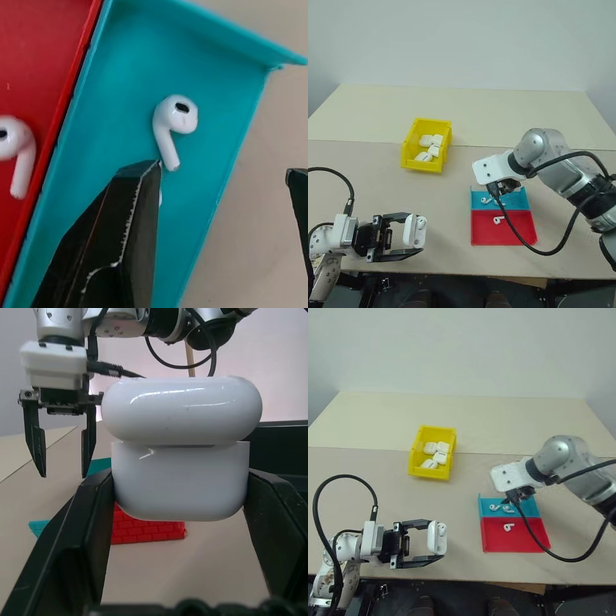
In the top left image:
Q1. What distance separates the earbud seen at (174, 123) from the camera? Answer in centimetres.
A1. 14.3 cm

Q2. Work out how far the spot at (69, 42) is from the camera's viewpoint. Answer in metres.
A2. 0.137 m

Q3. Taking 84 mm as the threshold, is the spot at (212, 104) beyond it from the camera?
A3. yes

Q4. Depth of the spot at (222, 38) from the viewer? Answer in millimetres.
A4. 139 mm

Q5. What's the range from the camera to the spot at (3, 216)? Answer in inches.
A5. 5.8 in

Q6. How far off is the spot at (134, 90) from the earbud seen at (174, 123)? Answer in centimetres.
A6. 2.0 cm

